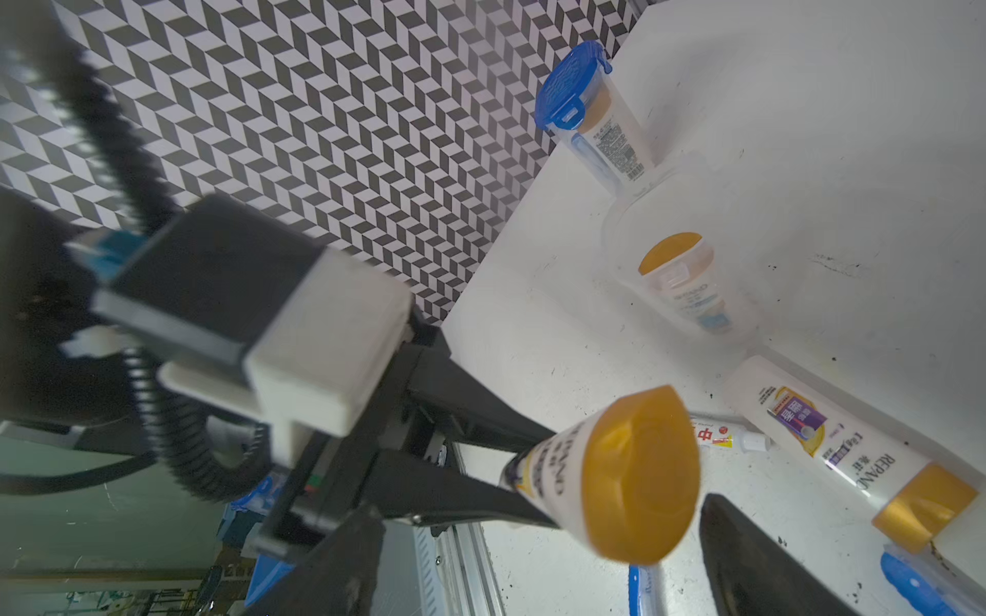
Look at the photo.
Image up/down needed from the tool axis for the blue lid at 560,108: up
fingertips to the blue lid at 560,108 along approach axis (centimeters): 34.4
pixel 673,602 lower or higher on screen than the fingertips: lower
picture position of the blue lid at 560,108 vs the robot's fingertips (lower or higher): higher
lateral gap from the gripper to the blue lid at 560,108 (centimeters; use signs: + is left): -3.7
